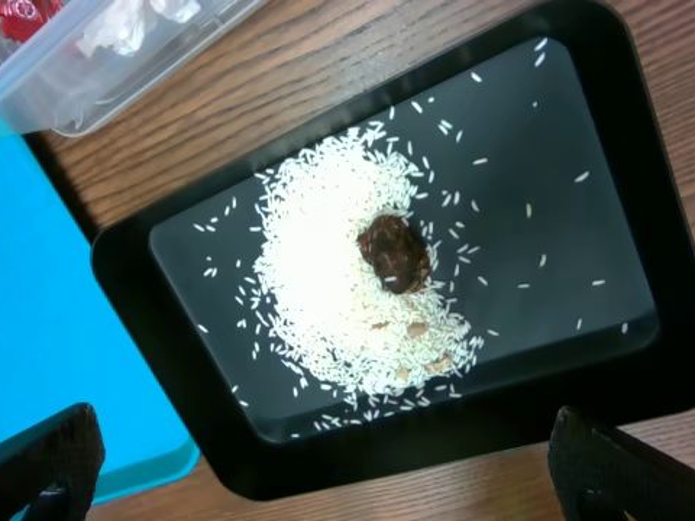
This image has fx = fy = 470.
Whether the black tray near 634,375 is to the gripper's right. Yep.
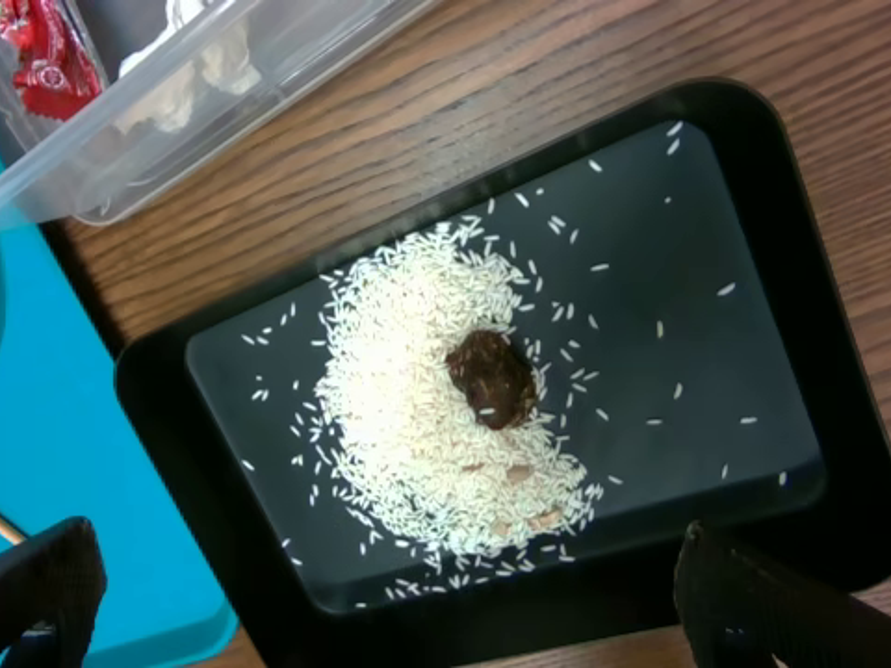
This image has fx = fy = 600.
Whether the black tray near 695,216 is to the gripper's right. Yep.
